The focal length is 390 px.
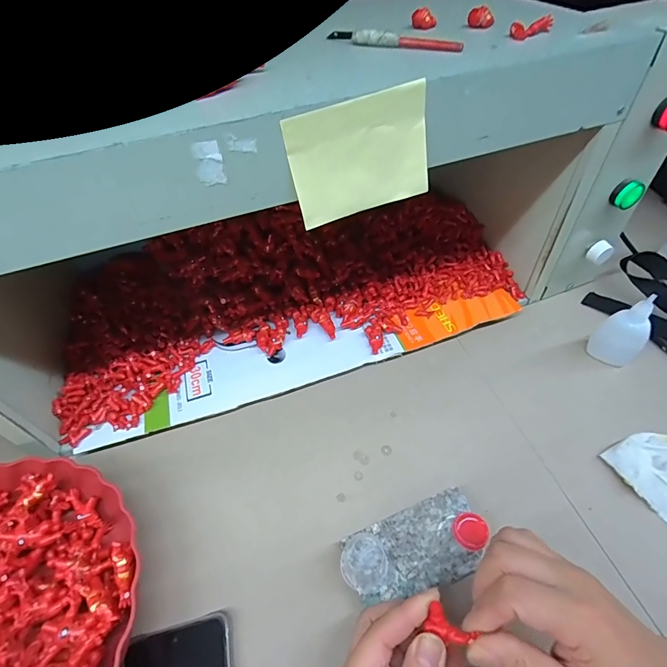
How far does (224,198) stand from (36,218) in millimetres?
110

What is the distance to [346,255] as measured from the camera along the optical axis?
0.527m

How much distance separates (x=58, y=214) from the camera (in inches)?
9.25

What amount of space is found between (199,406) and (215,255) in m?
0.213

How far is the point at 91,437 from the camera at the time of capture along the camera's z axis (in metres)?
0.394

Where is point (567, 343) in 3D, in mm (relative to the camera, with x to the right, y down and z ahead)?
(273, 12, 454)

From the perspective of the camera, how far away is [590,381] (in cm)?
43.2

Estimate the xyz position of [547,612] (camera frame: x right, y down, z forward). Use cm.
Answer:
(11.0, 14.4, 20.1)

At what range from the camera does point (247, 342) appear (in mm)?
461

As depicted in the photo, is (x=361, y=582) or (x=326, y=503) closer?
(x=361, y=582)

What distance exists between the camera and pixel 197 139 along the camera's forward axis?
22.9 centimetres

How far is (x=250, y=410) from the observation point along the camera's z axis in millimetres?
404

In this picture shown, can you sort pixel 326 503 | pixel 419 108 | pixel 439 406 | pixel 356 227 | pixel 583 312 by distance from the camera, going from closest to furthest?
pixel 419 108 < pixel 326 503 < pixel 439 406 < pixel 583 312 < pixel 356 227

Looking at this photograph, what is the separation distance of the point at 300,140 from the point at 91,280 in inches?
16.48

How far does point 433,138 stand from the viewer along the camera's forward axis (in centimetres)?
27.7

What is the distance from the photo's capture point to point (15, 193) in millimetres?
217

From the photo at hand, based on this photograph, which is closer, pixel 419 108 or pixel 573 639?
pixel 573 639

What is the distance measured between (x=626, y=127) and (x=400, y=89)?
0.224 meters

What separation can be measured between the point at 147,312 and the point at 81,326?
0.260 feet

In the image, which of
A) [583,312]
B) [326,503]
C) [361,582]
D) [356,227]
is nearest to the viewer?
[361,582]

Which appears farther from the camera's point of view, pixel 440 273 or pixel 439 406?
pixel 440 273

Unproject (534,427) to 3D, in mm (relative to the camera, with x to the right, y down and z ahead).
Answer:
(203, 95, 392)

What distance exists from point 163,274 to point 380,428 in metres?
0.364
